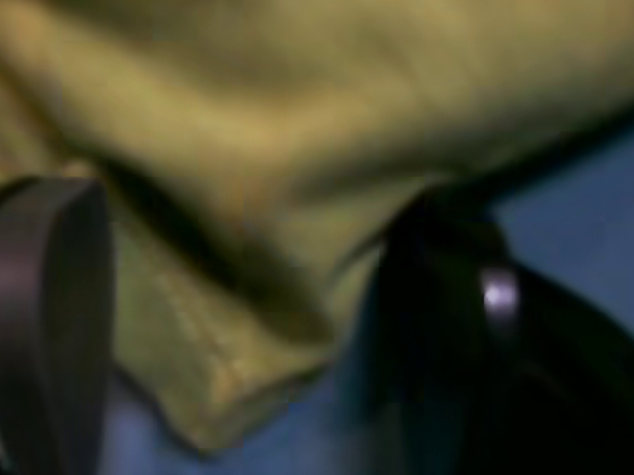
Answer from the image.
What's the depth to the spot at (504, 133) (inches)? Round it.
Answer:
4
Please identify which of the spot at (408, 177) and the spot at (346, 416) is nearest the camera.
Answer:
spot at (408, 177)
So is the spot at (453, 110) further from the camera than 2 inches, would you say? (yes/no)
Answer:
yes
What's the depth of the spot at (447, 26) in this frame (inches)? Round it.
Answer:
4
